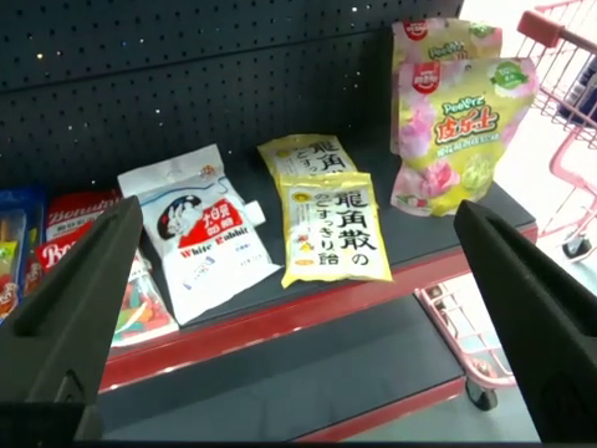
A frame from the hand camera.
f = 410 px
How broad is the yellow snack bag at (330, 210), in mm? 120 millimetres
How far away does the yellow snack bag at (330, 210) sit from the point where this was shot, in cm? 54.3 centimetres
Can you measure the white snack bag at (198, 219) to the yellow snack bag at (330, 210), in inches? 6.8 inches
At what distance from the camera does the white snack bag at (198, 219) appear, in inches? 19.9 inches
